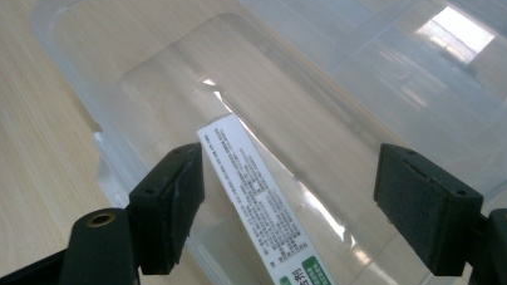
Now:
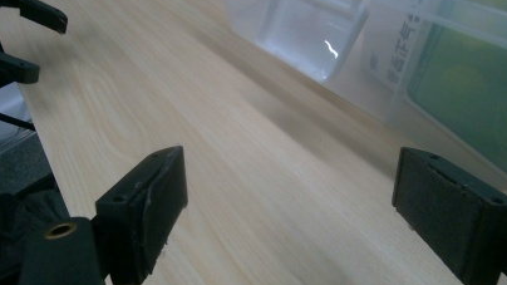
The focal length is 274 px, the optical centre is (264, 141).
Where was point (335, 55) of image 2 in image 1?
hidden
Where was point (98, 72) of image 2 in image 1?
out of view
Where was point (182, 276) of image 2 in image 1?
out of view
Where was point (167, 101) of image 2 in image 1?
[40, 194]
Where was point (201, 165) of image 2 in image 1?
hidden
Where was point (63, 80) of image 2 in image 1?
out of view
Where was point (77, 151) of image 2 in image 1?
out of view
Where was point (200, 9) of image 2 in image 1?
[85, 62]
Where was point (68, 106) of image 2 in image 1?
out of view
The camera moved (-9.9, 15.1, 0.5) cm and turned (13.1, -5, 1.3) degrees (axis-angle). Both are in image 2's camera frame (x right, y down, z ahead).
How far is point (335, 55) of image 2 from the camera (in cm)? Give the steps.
Same point in image 1: hidden, so can't triangulate
Estimated depth ≈ 16.0 cm
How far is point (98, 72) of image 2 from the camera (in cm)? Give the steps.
Same point in image 1: out of view, so can't triangulate
Estimated depth ≈ 28.9 cm
